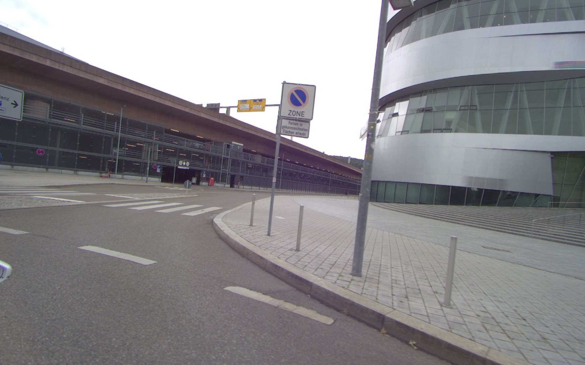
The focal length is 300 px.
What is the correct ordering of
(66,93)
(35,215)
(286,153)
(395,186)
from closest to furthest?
(35,215)
(66,93)
(395,186)
(286,153)

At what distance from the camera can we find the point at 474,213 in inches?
1226

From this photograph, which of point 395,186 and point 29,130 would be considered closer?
point 29,130

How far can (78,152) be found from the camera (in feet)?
104

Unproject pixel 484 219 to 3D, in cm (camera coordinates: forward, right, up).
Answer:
(2666, 1688, -246)

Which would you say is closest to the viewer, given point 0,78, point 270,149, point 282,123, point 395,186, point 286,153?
point 282,123

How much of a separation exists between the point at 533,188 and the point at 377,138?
161ft

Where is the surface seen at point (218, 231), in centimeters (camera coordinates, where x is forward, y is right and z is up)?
(799, -200, -103)

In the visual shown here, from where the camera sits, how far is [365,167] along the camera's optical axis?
4.86 metres

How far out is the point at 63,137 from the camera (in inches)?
1330

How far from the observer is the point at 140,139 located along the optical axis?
123 feet

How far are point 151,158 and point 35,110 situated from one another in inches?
516

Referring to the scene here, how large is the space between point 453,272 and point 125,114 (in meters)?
45.0

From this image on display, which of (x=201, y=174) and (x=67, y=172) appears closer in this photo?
(x=67, y=172)

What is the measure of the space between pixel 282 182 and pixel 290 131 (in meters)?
59.8

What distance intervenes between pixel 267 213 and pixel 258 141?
53.9 m

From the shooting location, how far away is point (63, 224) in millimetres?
7098

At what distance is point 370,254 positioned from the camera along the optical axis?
674cm

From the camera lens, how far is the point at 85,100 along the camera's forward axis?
36.6 meters

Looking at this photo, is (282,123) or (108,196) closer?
(282,123)

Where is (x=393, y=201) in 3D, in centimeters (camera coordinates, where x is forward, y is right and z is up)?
(5103, 1687, -177)

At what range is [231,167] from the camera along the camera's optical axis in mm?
52362

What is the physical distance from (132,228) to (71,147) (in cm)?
3504
